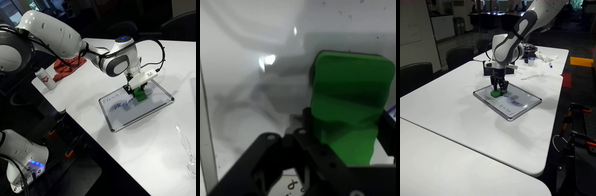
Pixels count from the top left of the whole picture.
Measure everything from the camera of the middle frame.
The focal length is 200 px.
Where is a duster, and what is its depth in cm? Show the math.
Position in the image: (352, 95)
Opposite edges: (311, 95), (381, 114)
Span in pixels = sqrt((381 - 311)**2 + (114 - 95)**2) = 73 px
Physical span ~ 5.4 cm
Distance = focal length * physical span / span in pixels = 200 * 5.4 / 73 = 14.8 cm
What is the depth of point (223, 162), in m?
0.185
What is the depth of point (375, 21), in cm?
14.2
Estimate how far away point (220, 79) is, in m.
0.155
